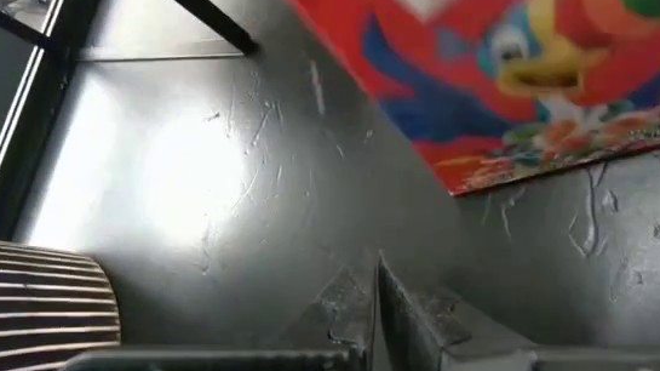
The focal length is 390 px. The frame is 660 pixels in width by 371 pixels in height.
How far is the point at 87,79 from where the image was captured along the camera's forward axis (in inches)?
11.71

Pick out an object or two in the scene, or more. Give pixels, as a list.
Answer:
- box [518, 58]

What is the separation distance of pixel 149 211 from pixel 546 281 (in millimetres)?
198

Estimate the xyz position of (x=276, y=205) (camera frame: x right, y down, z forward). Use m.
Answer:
(-0.024, 0.009, 0.177)

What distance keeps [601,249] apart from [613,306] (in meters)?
0.016

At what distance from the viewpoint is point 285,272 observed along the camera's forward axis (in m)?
0.166

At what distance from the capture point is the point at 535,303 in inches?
4.64

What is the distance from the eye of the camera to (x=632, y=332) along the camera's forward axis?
10.4 centimetres

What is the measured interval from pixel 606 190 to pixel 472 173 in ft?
0.131

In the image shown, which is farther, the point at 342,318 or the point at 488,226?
the point at 488,226

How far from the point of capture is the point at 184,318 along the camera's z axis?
0.618ft

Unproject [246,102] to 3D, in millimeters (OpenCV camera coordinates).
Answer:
(-43, -43, 204)

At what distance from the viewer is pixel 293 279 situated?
16.3 cm

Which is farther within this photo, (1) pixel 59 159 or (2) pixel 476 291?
(1) pixel 59 159

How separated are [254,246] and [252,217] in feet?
0.045

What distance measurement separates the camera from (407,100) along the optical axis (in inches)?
3.32

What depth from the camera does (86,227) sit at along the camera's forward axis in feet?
0.818

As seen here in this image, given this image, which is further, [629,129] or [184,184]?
[184,184]
